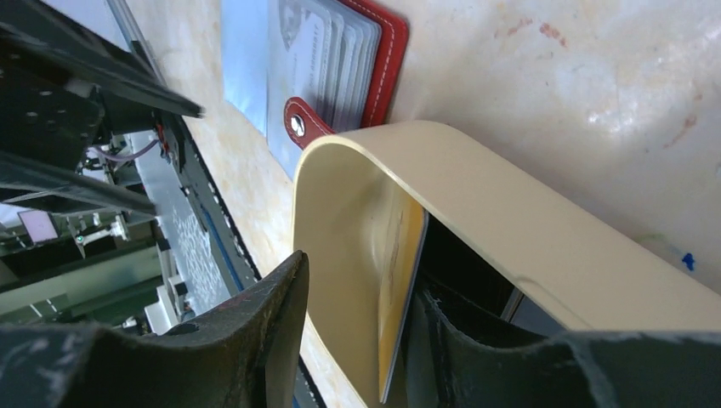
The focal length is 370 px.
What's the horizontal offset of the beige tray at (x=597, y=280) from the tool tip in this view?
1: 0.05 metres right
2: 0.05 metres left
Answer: 1
